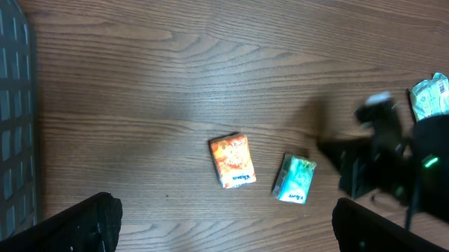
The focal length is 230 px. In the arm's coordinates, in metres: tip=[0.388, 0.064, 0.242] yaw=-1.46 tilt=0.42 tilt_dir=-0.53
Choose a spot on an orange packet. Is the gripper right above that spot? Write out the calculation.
Orange packet: pixel (229, 147)
Spot straight below the gripper: (181, 128)
Error right in the picture ≈ 0.065 m
Error up in the picture ≈ -0.024 m
Picture right, in the arm's axes = (cos(yaw), sin(yaw)) = (cos(-1.46), sin(-1.46)) = (0.111, -0.994)
Picture up, in the arm's axes = (-sin(yaw), cos(yaw)) = (0.994, 0.111)
Move = error right · picture right + error up · picture up = 0.065 · (0.111, -0.994) + (-0.024) · (0.994, 0.111) = (-0.017, -0.067) m
New position = tip + move = (0.388, 0.064) + (-0.017, -0.067) = (0.371, -0.003) m
Distance to move = √((-0.017)² + (-0.067)²) = 0.069 m
Lined up (within 0.02 m)? 0.069 ≥ 0.02, so no
